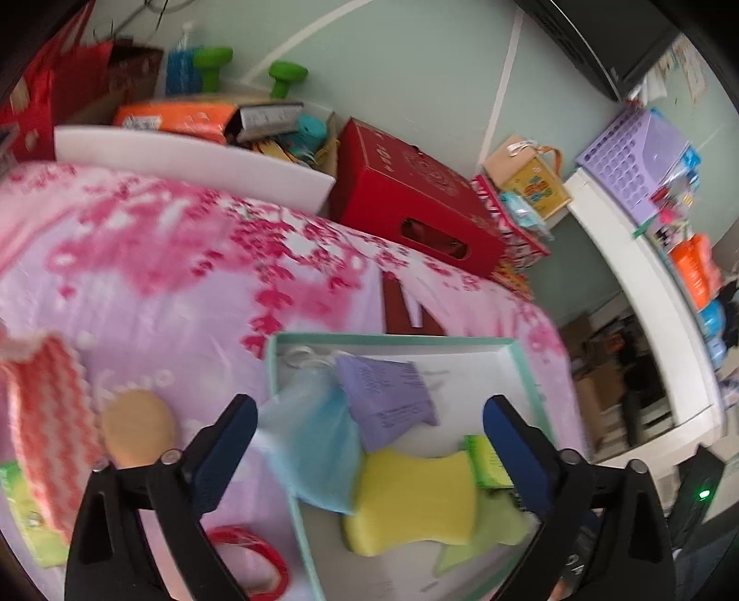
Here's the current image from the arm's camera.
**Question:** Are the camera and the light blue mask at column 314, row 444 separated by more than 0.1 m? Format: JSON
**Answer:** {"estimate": true}

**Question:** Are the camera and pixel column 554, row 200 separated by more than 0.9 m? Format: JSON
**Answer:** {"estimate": false}

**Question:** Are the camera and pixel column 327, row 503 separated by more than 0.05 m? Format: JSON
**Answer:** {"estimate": true}

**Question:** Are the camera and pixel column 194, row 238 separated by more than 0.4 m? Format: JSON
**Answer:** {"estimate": false}

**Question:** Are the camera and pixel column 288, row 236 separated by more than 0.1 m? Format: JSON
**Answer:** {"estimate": true}

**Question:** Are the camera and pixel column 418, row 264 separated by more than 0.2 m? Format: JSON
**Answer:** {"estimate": true}

